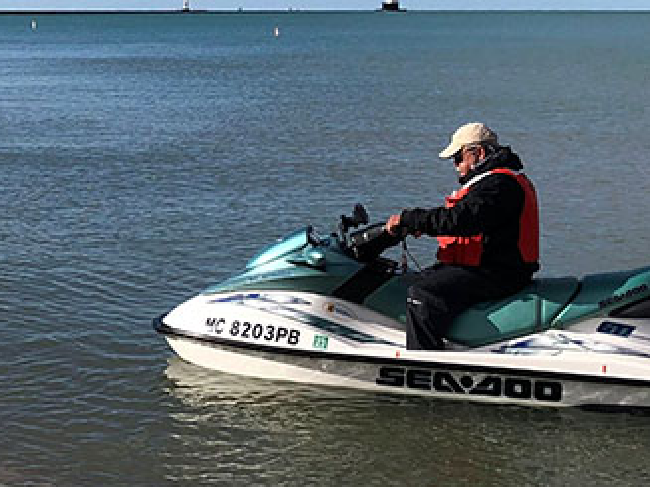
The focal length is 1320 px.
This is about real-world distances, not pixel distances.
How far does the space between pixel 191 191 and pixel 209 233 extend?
3412 mm

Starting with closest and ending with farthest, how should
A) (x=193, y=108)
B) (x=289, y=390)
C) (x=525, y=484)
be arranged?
(x=525, y=484) < (x=289, y=390) < (x=193, y=108)

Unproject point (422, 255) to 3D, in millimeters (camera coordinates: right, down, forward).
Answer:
(944, 115, 12831)

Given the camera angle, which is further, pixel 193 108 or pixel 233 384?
pixel 193 108

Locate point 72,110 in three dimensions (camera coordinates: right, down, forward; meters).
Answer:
(-6.64, -3.50, 34.52)

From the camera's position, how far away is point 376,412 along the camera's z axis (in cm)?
798

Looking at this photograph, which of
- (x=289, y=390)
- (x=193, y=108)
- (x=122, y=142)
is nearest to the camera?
(x=289, y=390)

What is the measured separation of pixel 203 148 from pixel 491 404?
53.1 ft

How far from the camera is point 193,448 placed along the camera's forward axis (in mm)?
7426

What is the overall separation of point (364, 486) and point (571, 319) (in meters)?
1.69

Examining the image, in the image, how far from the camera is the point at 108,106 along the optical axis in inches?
1417

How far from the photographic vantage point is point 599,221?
14.9m

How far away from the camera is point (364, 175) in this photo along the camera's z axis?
19.4 meters

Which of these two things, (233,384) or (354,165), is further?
(354,165)

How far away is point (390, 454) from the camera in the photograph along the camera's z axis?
7.37 meters

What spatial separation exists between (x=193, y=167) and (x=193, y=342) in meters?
12.2

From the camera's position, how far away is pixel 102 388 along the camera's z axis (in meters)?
8.49

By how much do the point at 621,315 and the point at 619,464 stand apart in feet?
2.99

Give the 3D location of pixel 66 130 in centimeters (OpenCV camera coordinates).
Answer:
(-550, -241, 2793)

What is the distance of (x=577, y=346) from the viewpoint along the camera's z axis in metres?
7.71

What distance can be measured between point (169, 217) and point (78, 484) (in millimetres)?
8523

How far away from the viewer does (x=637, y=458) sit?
24.1 feet

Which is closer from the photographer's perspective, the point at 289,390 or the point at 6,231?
the point at 289,390
